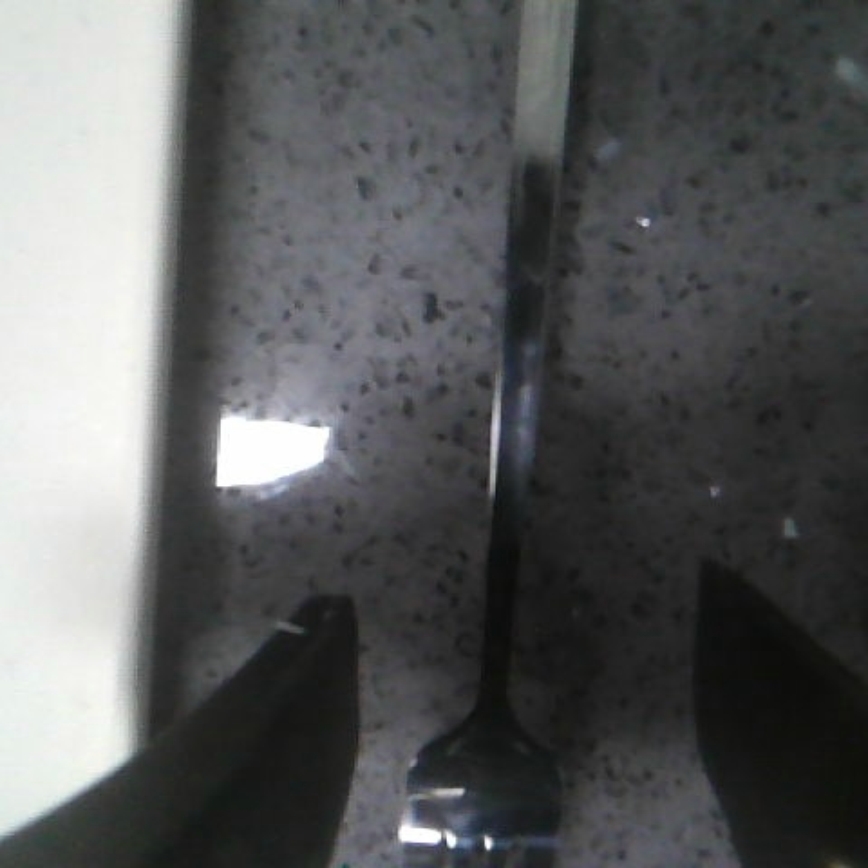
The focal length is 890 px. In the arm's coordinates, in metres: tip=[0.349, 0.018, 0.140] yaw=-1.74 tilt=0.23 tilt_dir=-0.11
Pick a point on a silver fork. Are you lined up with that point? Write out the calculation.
Silver fork: pixel (481, 805)
Where the gripper would land: (538, 592)
Error right in the image ≈ -0.010 m
Error up in the image ≈ -0.030 m
Image right, in the arm's axes = (cos(yaw), sin(yaw)) = (cos(-1.74), sin(-1.74)) = (-0.168, -0.986)
Image up, in the arm's axes = (-sin(yaw), cos(yaw)) = (0.986, -0.168)
Move = error right * image right + error up * image up = -0.010 * (-0.168, -0.986) + (-0.030) * (0.986, -0.168) = (-0.028, 0.015) m
New position = tip + move = (0.349, 0.018) + (-0.028, 0.015) = (0.321, 0.033) m
Distance to move = sqrt((-0.028)^2 + 0.015^2) = 0.032 m
Lined up (within 0.02 m)? 0.032 >= 0.02, so no
